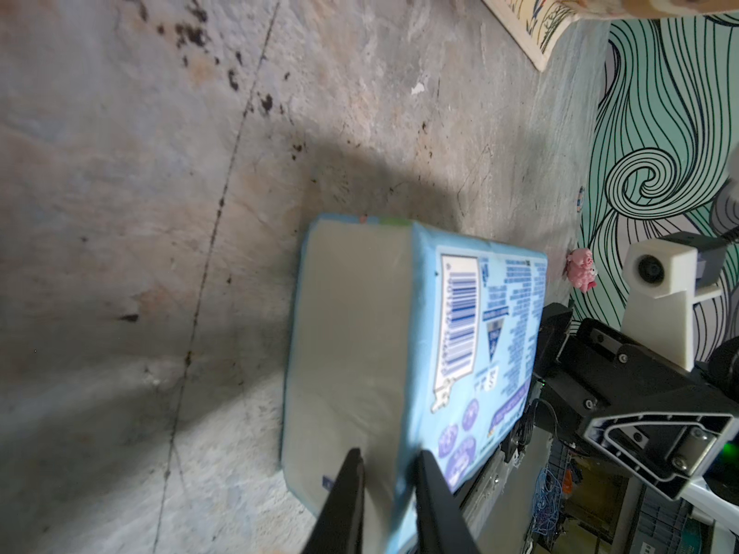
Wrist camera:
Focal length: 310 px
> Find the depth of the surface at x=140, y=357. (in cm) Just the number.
8.6
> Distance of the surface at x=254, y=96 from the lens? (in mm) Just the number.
98
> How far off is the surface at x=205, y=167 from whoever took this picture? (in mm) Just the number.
91
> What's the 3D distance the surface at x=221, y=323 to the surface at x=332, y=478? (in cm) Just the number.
5.9
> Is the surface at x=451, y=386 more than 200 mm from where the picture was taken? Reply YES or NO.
NO
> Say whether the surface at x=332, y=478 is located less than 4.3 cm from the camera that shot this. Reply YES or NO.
NO
